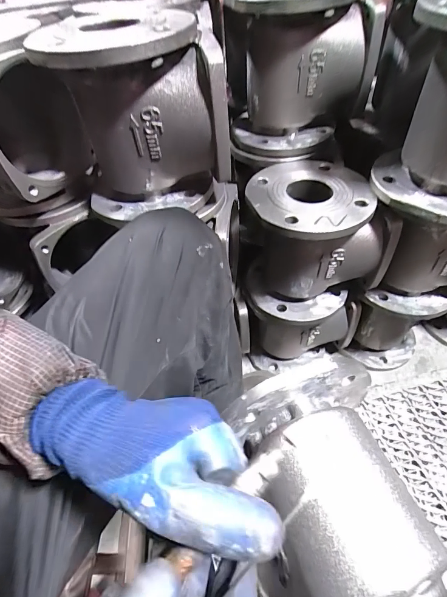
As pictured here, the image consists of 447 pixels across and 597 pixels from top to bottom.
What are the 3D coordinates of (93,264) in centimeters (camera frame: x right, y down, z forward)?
(-13.0, -3.4, 34.2)

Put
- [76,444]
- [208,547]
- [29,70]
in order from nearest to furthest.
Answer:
1. [208,547]
2. [76,444]
3. [29,70]

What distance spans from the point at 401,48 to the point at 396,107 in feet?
0.239

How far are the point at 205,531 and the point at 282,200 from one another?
1.315 ft

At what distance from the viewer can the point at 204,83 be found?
0.345 metres

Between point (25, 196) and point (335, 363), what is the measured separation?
42.3cm

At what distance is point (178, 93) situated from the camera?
359mm

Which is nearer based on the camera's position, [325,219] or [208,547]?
[208,547]

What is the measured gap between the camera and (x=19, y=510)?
0.853 ft

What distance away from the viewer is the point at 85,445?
20.0 cm

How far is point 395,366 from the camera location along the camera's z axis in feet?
2.309

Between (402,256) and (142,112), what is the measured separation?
16.09 inches

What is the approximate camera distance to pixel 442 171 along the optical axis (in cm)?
40.0

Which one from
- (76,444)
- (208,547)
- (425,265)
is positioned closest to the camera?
(208,547)

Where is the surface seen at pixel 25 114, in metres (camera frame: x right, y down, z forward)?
(-0.273, -0.253, 0.470)

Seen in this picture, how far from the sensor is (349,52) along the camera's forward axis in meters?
0.461

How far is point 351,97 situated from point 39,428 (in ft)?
1.918

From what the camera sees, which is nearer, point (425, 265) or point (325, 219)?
point (325, 219)

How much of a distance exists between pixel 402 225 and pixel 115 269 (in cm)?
38.5

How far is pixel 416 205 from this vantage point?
16.33 inches

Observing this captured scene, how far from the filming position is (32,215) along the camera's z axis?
0.489m

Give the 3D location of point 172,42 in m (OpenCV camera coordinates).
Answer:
(-0.049, -0.248, 0.331)

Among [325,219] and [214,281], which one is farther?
[325,219]
